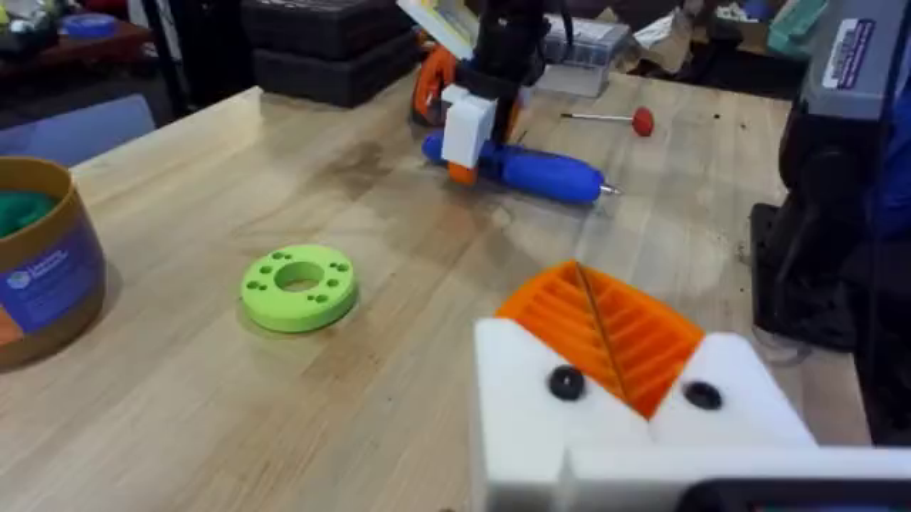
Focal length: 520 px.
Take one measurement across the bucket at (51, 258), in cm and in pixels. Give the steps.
Real size ~ 13.8 cm
Edges: (52, 164), (52, 352)
Apparent size = 352 - 164 = 188 px
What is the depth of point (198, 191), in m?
0.542
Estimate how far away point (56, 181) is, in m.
0.386
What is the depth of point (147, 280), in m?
0.427
